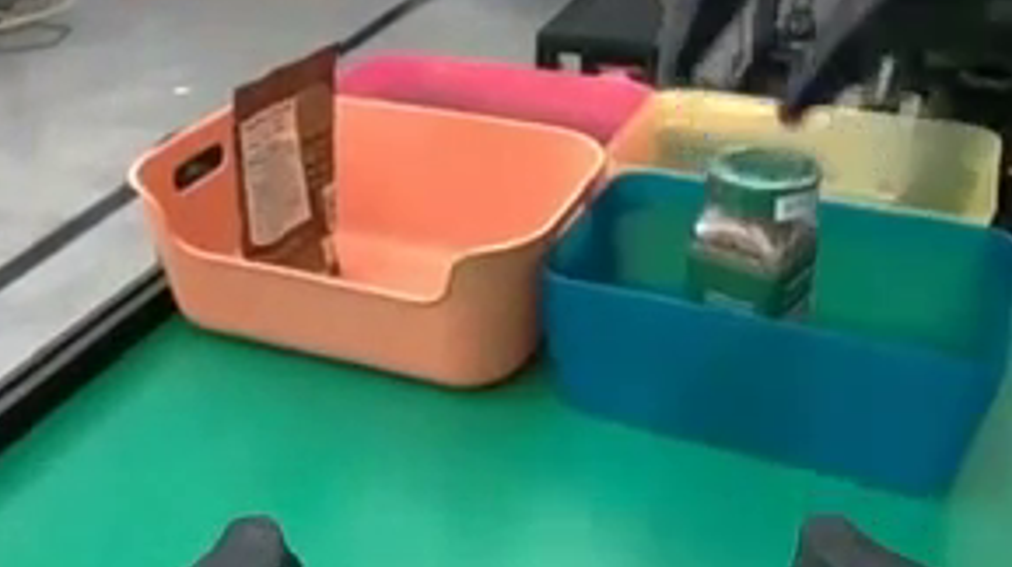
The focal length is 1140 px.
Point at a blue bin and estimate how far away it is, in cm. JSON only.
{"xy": [849, 393], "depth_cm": 45.7}
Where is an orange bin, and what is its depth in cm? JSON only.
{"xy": [467, 183], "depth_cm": 61.7}
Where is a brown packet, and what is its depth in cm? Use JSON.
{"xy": [288, 103], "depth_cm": 54.1}
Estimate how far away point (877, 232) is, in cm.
54.1
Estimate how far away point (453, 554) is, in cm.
44.0
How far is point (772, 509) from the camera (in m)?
0.463
